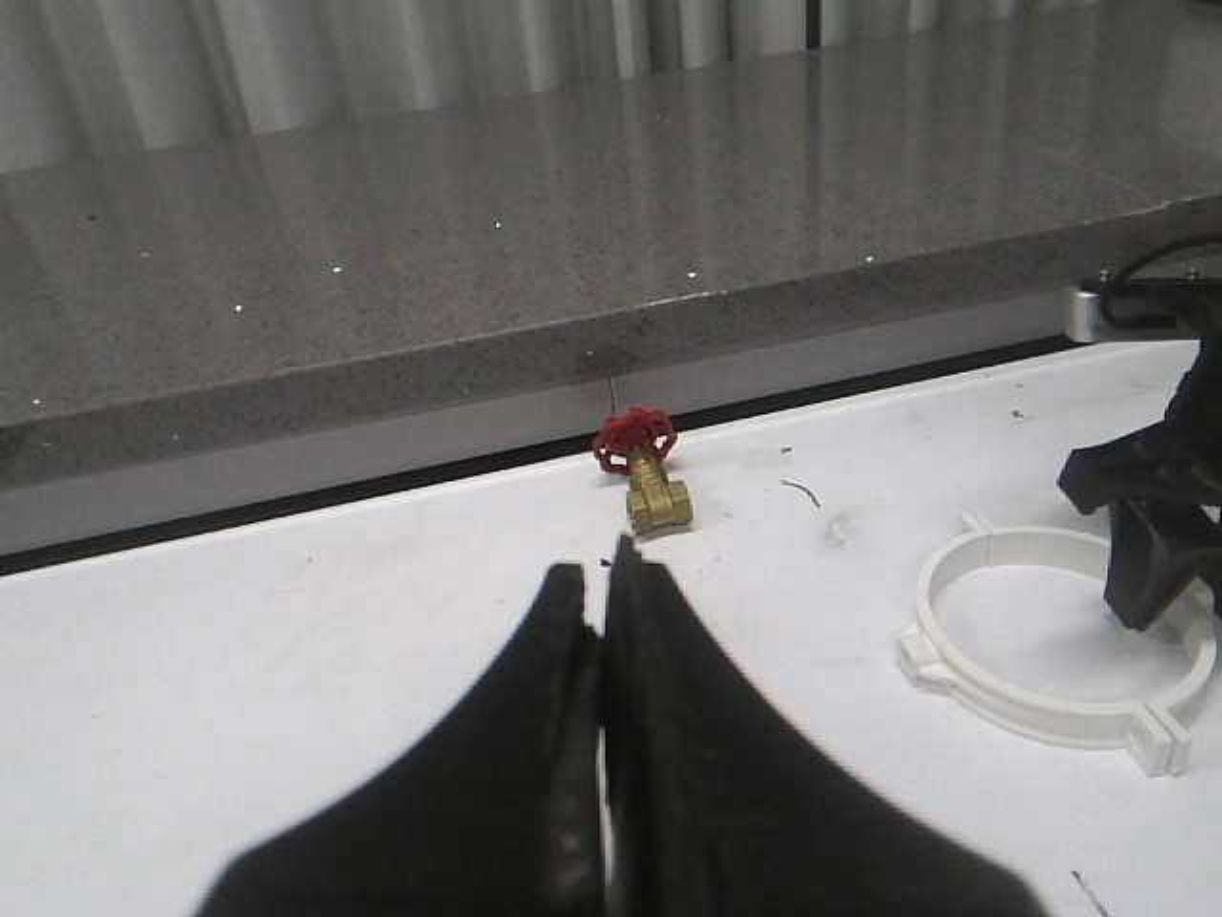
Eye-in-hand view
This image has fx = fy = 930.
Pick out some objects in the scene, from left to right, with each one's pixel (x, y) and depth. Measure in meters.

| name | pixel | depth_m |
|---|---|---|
| brass valve | [634, 444] | 0.558 |
| white plastic ring | [1148, 728] | 0.364 |

